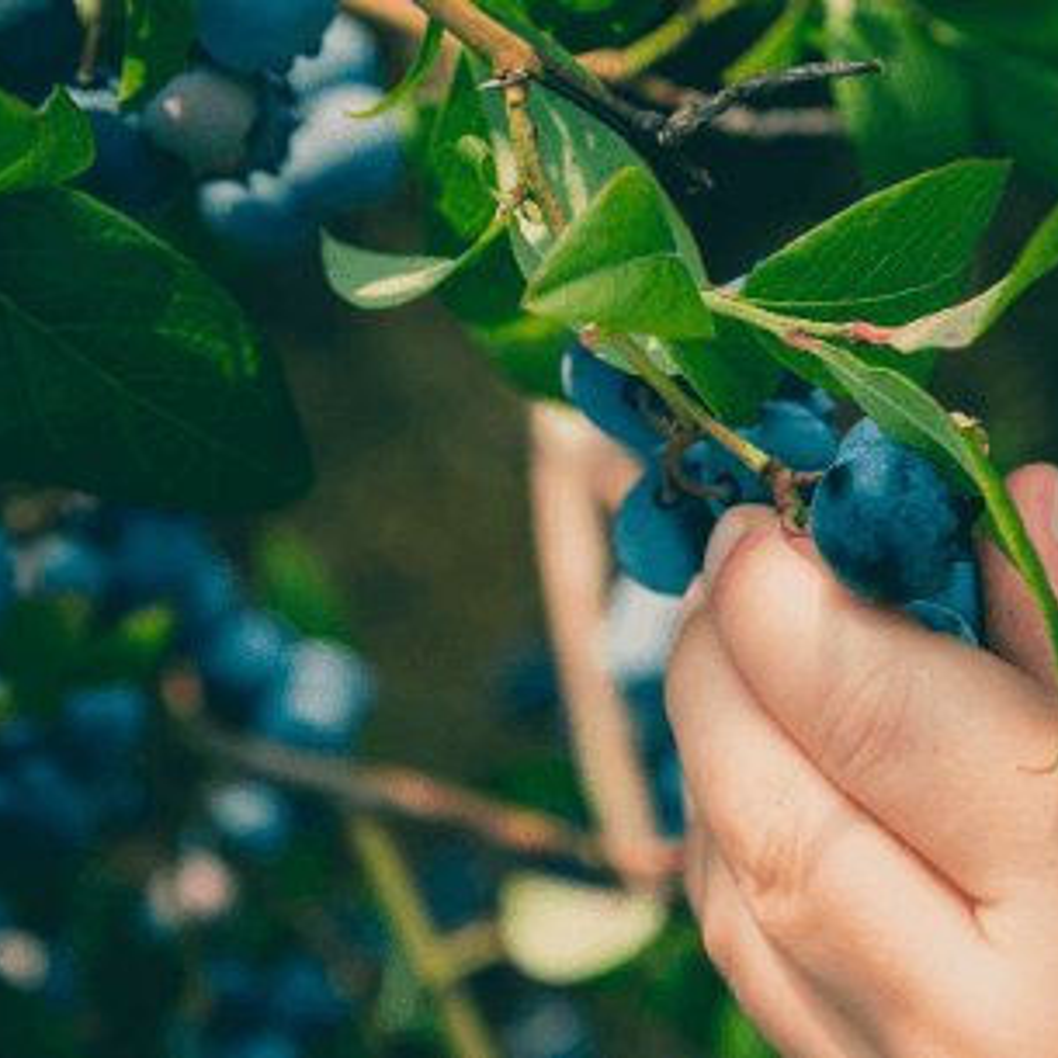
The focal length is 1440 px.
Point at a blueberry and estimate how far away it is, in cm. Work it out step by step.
Pixel: (886, 522)
Endpoints: (851, 445), (917, 598)
Size in the image = sqrt((917 - 851)^2 + (598 - 445)^2) = 167 px
Real size ≈ 1.5 cm
Distance from the camera = focal length * real size / size in the image = 1440 * 1.5 / 167 = 12.9 cm
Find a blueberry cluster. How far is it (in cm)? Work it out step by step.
Pixel: (848, 501)
Endpoints: (570, 397), (976, 563)
Size in the image = sqrt((976 - 570)^2 + (563 - 397)^2) = 439 px
Real size ≈ 4.2 cm
Distance from the camera = focal length * real size / size in the image = 1440 * 4.2 / 439 = 13.8 cm
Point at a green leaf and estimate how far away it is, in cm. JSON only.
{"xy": [88, 355], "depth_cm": 15.9}
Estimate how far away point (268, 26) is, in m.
0.161
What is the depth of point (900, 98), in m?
0.199
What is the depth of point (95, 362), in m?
0.159
